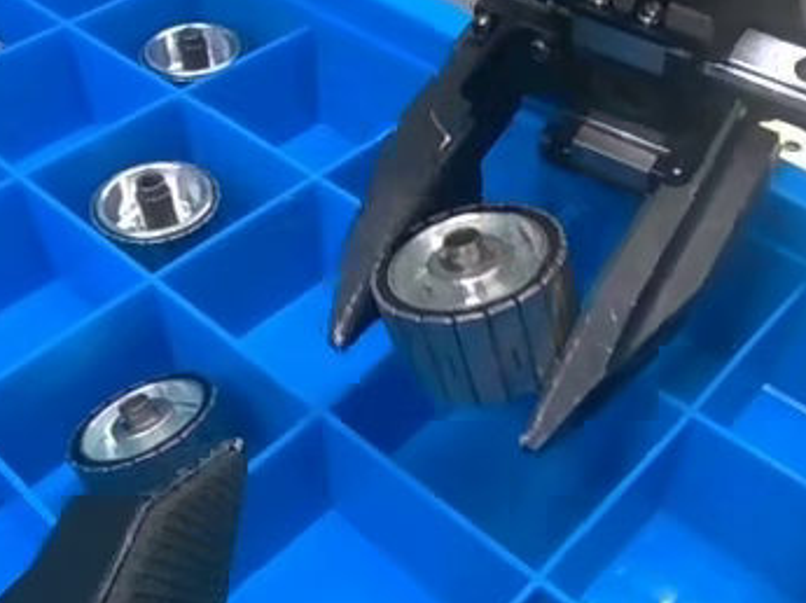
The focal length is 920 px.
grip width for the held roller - 33 mm
